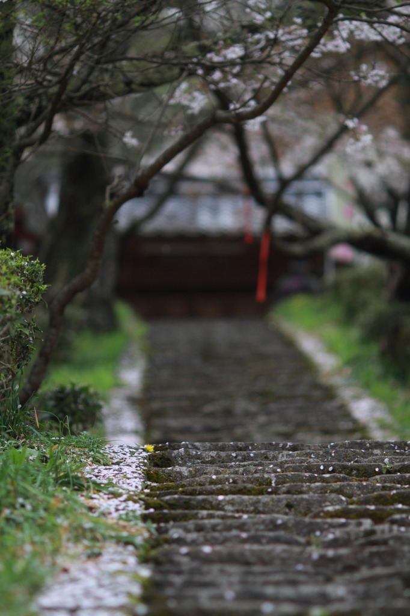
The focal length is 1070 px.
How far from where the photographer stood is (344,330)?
20687 millimetres

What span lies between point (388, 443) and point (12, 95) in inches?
164

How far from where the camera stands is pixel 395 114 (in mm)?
19656

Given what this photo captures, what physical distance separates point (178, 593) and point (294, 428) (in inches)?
368

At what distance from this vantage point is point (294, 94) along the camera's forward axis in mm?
18891

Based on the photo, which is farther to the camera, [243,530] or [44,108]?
[44,108]

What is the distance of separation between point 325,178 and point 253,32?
14.0m

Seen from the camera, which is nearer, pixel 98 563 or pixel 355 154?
pixel 98 563

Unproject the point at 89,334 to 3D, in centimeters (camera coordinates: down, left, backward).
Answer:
(51, 222, -2064)

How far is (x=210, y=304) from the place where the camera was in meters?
30.7

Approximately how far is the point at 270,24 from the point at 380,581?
6338mm

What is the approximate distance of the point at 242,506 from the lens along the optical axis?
5801 millimetres

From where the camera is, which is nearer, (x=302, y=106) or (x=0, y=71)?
(x=0, y=71)

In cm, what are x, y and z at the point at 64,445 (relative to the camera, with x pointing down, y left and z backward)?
(89, 91, -689)

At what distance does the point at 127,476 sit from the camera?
21.1ft

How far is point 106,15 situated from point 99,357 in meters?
11.1

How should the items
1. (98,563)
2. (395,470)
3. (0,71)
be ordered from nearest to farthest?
(98,563) → (395,470) → (0,71)

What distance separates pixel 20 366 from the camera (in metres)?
7.20

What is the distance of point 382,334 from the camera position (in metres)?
16.7

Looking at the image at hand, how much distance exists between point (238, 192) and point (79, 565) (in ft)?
67.1

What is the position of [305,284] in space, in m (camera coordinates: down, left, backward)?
(-0.66, -2.79, -29.75)

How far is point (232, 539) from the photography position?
16.8 ft

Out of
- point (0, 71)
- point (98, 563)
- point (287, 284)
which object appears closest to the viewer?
point (98, 563)
